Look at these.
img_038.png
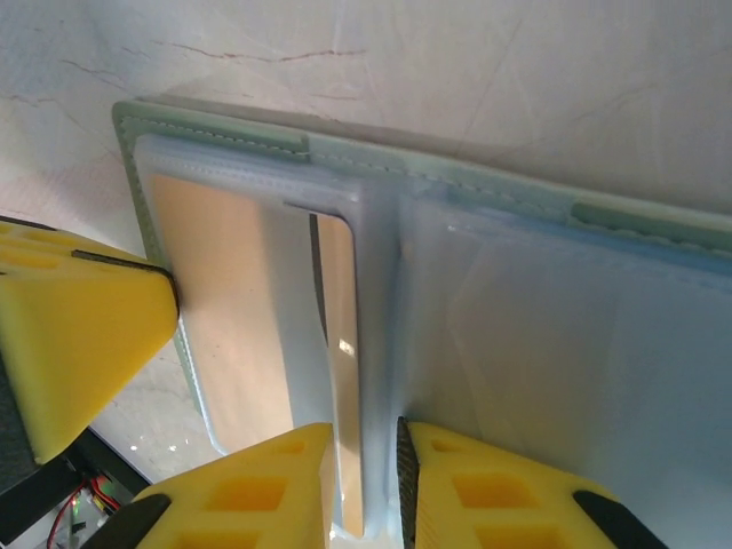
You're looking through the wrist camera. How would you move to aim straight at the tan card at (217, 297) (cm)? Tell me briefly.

3.4 centimeters to the left and 2.3 centimeters up, roughly.

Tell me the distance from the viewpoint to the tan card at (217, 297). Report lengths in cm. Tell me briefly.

About 10.1 centimeters from the camera.

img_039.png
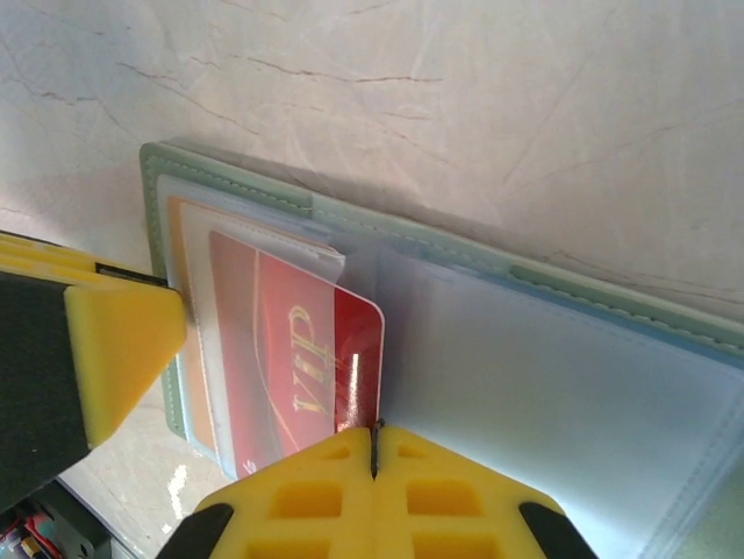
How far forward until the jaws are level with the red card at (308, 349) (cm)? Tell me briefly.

2.3 centimeters.

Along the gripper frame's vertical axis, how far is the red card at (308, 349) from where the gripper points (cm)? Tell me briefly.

You need 1.0 centimeters up.

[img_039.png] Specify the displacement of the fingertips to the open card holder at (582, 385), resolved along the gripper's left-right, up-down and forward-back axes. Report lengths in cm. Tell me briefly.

It's 3.7 centimeters to the right, 2.0 centimeters up and 0.3 centimeters back.

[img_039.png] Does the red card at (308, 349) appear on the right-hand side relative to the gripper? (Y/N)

N

